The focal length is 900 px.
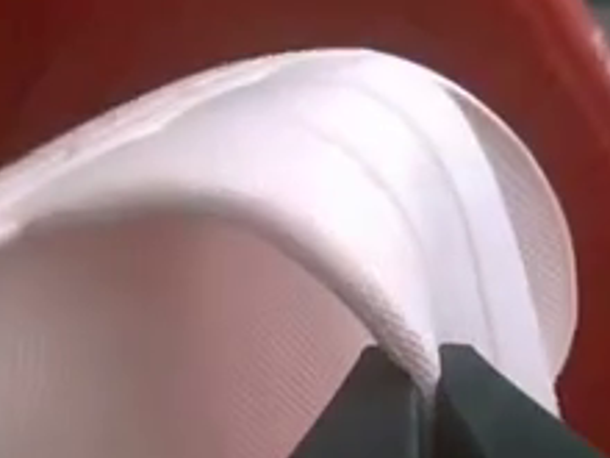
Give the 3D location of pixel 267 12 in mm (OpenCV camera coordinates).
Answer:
(-13, -78, 329)

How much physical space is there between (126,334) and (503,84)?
21.7 cm

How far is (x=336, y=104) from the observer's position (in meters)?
0.141

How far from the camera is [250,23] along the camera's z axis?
332 mm

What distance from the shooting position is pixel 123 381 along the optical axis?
138 millimetres

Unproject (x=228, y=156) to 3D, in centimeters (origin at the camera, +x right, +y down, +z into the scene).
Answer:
(-1.0, -0.9, 11.9)

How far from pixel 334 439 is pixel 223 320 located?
6.1cm

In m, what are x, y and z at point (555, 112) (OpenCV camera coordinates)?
(0.085, -0.039, 0.304)

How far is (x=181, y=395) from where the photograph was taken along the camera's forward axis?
0.450 ft

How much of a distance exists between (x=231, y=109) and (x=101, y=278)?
32 mm

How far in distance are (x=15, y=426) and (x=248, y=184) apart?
2.16 inches

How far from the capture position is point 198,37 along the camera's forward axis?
0.327 m

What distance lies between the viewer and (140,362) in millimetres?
137

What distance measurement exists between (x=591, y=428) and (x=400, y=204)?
21.0cm

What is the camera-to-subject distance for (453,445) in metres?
0.080

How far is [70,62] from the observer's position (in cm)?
31.2

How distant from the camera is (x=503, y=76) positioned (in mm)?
318

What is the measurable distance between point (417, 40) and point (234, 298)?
0.748ft
